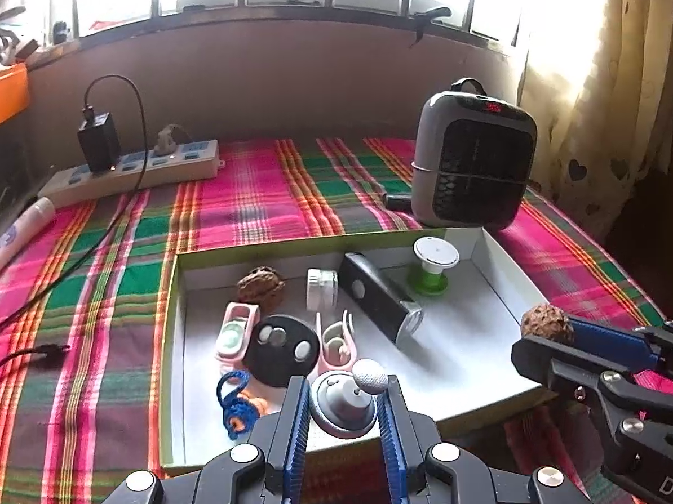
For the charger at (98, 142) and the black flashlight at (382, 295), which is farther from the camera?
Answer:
The charger.
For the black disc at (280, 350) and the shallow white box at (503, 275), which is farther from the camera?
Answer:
The shallow white box.
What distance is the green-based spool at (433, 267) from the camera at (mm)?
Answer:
About 244mm.
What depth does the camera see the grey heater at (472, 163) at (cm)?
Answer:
About 27.5cm.
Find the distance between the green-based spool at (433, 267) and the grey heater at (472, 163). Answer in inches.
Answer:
About 4.4in.
